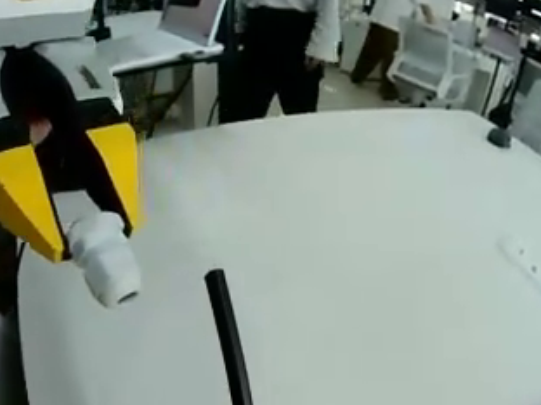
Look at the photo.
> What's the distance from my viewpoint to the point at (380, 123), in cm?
~75.9 cm
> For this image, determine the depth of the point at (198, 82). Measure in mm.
~1954 mm
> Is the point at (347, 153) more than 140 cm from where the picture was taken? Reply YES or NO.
NO
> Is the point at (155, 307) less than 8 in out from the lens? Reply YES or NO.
NO
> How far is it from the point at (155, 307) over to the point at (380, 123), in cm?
~62.5 cm
